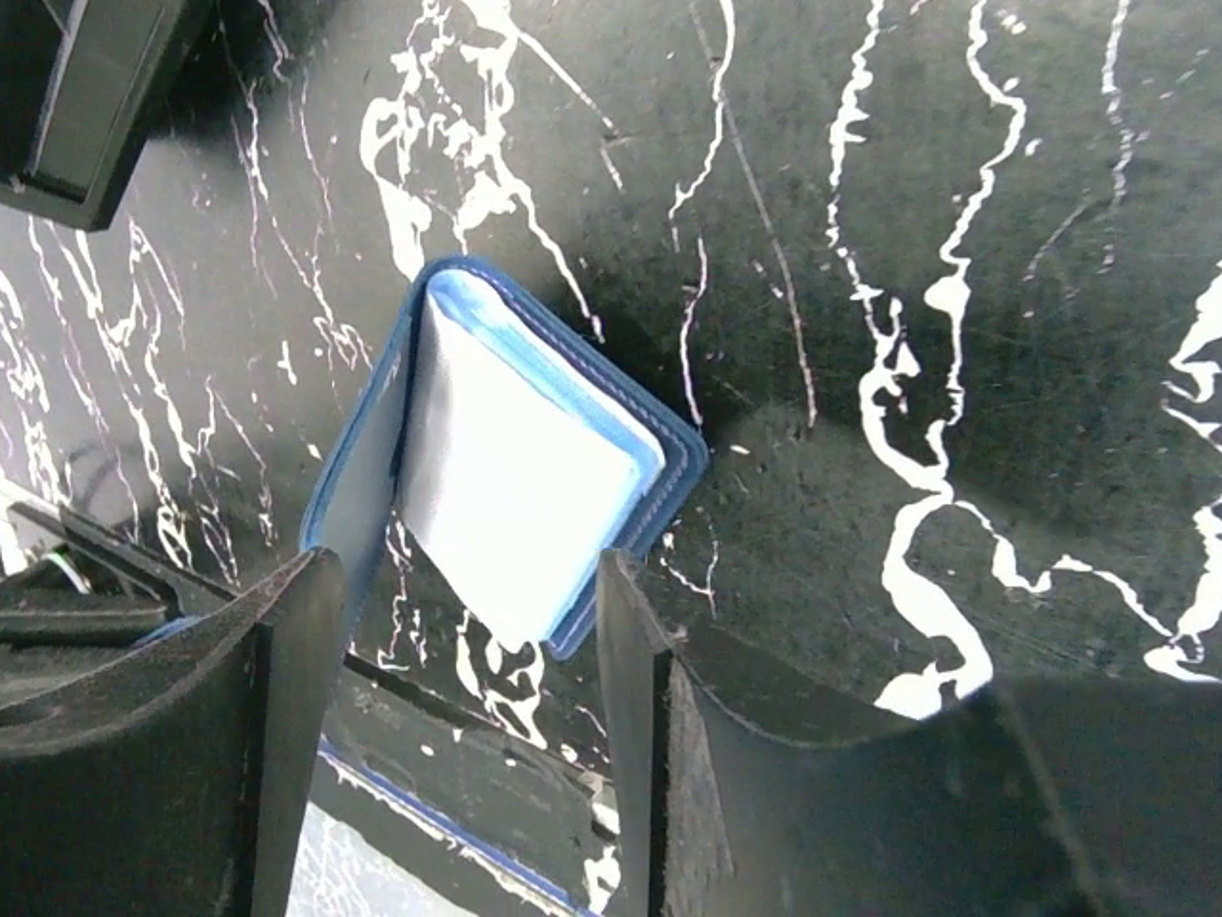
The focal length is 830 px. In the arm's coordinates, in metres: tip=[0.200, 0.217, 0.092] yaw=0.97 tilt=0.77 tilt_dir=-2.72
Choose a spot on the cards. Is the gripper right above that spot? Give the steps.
Cards: at (518, 478)
Spot straight below the gripper: (597, 472)
Error right in the image: about -0.022 m
Error up in the image: about -0.009 m
Image right, in the arm's axes = (cos(yaw), sin(yaw)) = (cos(0.97), sin(0.97)) = (0.565, 0.825)
Image up, in the arm's axes = (-sin(yaw), cos(yaw)) = (-0.825, 0.565)
Move = error right * image right + error up * image up = -0.022 * (0.565, 0.825) + (-0.009) * (-0.825, 0.565) = (-0.005, -0.023) m
Target = tip + move = (0.200, 0.217) + (-0.005, -0.023) = (0.195, 0.194) m
Length of the move = sqrt((-0.005)^2 + (-0.023)^2) = 0.024 m
Lined up (within 0.02 m)? 0.024 >= 0.02, so no
